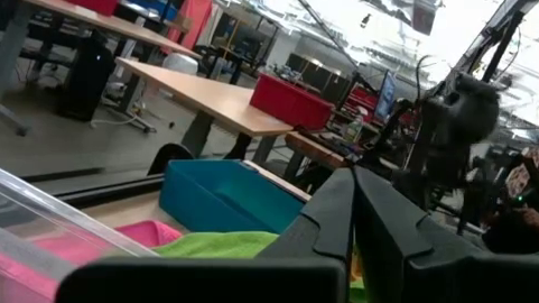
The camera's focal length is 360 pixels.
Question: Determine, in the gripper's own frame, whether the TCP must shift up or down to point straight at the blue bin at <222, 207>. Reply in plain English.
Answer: Shift down.

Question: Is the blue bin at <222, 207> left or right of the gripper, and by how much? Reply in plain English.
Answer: That's 15.6 cm to the left.

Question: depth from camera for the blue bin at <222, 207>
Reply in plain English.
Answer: Roughly 52.0 cm from the viewpoint.

